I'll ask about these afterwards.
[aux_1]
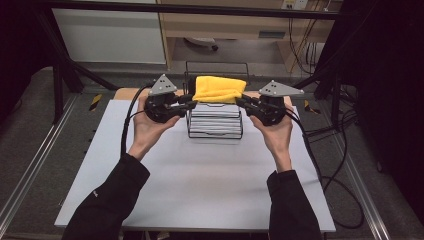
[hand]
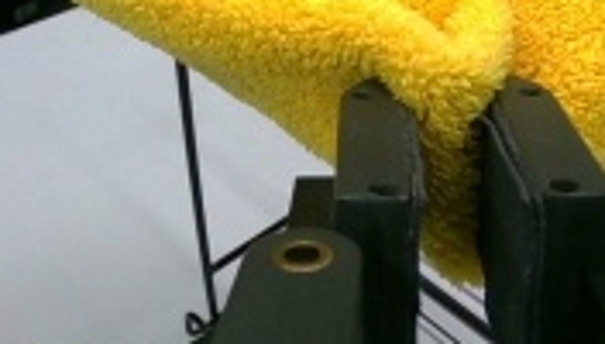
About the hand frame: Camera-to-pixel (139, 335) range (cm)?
about 39.8 centimetres
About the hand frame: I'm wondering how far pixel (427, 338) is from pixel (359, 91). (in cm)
about 31.6 centimetres
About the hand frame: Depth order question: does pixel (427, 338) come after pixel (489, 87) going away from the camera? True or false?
true
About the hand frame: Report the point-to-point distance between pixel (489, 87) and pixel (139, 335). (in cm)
about 33.7 centimetres
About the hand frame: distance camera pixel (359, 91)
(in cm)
about 9.7 centimetres
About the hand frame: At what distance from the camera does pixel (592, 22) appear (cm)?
about 10.4 centimetres
